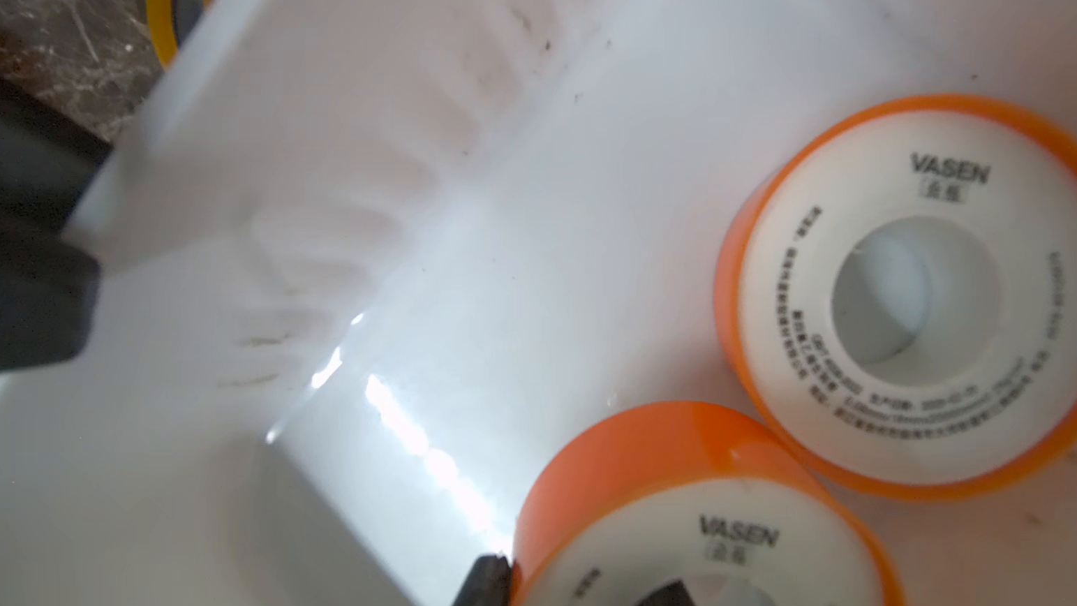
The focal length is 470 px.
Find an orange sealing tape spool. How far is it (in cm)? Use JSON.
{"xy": [930, 285], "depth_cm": 10.8}
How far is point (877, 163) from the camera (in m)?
0.090
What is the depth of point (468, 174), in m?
0.125
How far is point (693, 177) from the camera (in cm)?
11.7
